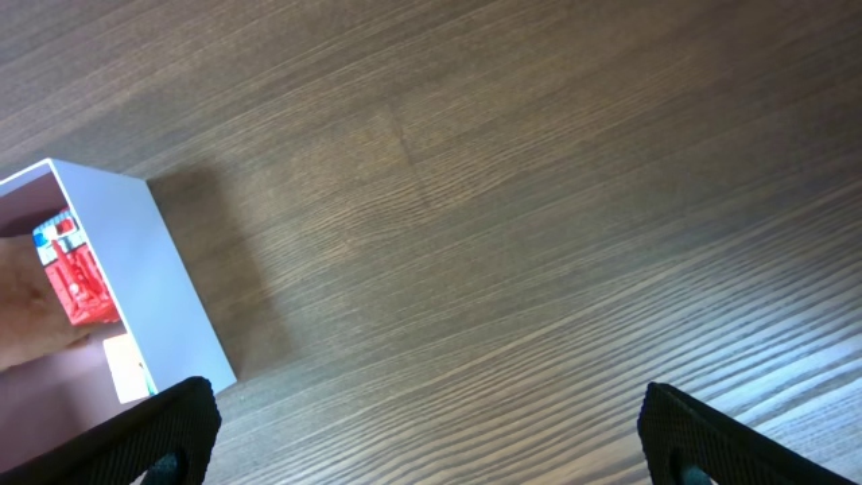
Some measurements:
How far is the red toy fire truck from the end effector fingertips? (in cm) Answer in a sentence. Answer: The Euclidean distance from the gripper fingertips to the red toy fire truck is 31.9 cm.
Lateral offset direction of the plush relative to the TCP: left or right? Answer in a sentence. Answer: Relative to the end effector, the plush falls on the left.
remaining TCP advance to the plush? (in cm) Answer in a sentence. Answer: Depth-wise, along the approach, the plush lies in front of the fingers by 18.2 cm.
